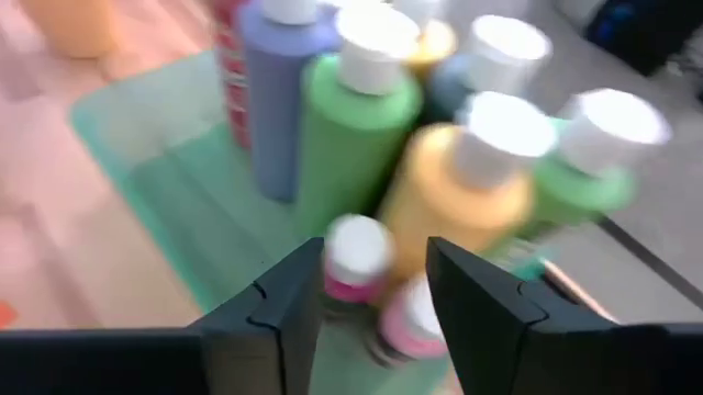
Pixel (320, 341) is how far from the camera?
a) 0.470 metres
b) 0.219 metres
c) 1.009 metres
b

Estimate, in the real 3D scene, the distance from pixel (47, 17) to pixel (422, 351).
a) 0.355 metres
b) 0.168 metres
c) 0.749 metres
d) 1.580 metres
a

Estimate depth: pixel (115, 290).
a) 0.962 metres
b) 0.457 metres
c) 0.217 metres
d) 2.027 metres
c

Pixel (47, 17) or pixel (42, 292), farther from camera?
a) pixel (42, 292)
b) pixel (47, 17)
b

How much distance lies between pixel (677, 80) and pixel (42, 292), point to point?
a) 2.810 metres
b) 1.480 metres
a

